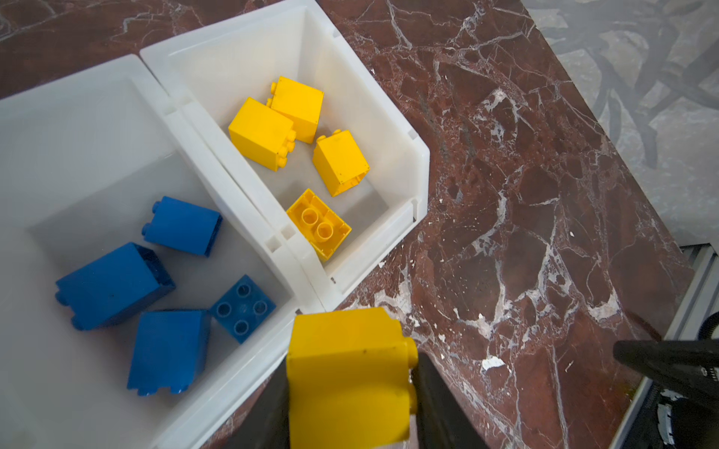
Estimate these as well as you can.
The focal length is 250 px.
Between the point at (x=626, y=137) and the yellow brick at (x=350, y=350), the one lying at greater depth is the point at (x=626, y=137).
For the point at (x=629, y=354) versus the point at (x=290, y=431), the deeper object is the point at (x=629, y=354).
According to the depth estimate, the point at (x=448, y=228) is 27.2 centimeters from the camera.
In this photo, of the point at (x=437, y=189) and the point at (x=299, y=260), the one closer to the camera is the point at (x=299, y=260).
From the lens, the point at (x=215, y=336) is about 18.3 centimeters away.
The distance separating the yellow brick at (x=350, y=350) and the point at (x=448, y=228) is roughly 22.0 centimeters.
